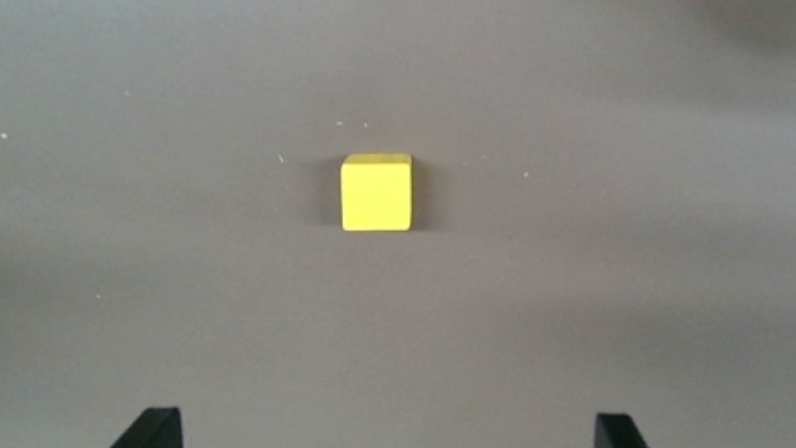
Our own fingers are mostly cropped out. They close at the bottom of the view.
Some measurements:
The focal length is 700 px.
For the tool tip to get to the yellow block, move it 0.032 metres left, 0.007 metres up and 0.347 metres forward.
